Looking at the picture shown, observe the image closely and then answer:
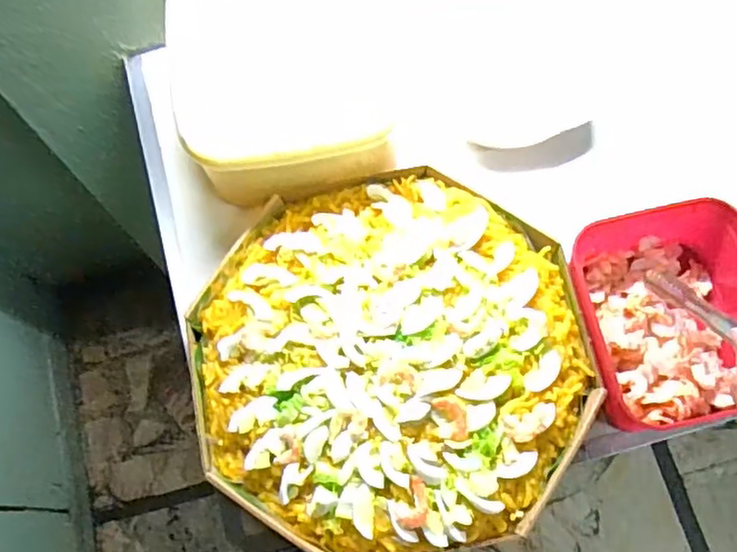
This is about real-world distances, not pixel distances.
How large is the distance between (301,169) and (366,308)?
6.49 inches

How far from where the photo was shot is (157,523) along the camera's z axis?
123.6 cm

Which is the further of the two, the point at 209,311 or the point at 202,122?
the point at 202,122

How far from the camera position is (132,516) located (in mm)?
1247

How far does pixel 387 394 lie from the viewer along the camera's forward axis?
536mm

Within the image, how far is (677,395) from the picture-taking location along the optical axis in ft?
1.78

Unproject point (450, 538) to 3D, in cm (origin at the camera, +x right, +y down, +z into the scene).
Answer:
(6.9, 22.2, 49.1)

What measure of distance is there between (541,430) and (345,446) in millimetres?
169

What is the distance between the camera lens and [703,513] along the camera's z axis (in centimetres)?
116.6

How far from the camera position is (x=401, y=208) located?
0.60 metres

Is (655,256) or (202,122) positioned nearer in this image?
(655,256)

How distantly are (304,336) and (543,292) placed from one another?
0.22 metres

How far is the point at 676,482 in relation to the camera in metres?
1.21

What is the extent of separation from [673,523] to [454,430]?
900 millimetres

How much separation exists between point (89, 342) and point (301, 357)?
1.03 metres

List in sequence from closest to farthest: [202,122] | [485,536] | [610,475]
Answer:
[485,536], [202,122], [610,475]

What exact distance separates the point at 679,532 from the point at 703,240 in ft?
2.69

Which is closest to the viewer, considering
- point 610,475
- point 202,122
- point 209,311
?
point 209,311

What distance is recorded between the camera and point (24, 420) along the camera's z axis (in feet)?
3.67

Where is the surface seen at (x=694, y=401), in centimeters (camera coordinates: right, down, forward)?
(29.1, 11.5, 53.6)

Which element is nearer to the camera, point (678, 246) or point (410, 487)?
point (410, 487)

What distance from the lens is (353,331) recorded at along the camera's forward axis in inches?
21.92

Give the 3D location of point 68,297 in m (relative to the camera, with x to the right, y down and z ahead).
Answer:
(-0.670, 0.061, 1.428)
